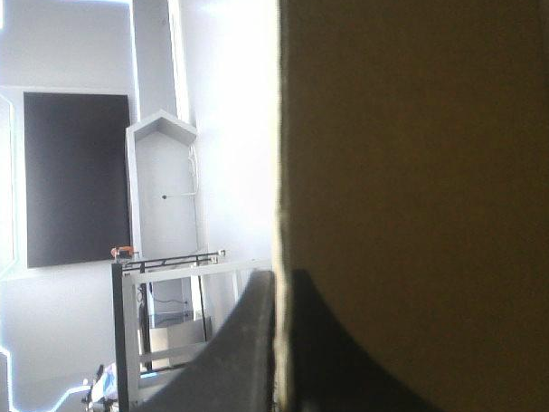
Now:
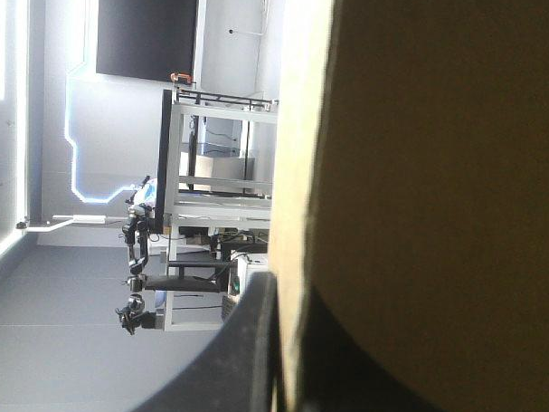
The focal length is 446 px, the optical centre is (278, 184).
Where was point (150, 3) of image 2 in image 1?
[80, 188]
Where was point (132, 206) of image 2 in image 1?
[90, 404]
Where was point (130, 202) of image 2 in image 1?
[87, 400]
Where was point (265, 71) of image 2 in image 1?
[205, 225]
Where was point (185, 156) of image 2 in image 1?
[138, 332]
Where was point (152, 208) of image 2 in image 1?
[113, 401]
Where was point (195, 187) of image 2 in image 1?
[153, 365]
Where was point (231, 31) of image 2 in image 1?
[164, 196]
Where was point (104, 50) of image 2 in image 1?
[36, 243]
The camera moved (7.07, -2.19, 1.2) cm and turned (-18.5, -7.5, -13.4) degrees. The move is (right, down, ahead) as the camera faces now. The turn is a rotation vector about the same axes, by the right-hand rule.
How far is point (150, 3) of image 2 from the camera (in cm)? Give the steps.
Match in image 1: (80, 188)
Lens distortion: small
With the camera's turn undone = (80, 188) rotated by (18.5, 7.5, 13.4) degrees = (157, 2)
Shift in x = 157 - 150 = 7 px, too small to triangulate
Estimated depth ≈ 449.7 cm
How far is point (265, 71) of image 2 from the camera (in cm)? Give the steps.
Match in image 1: (205, 225)
Lens distortion: small
With the camera's turn undone = (205, 225) rotated by (18.5, 7.5, 13.4) degrees = (272, 69)
Shift in x = 272 - 265 = 7 px, too small to triangulate
Estimated depth ≈ 458.2 cm
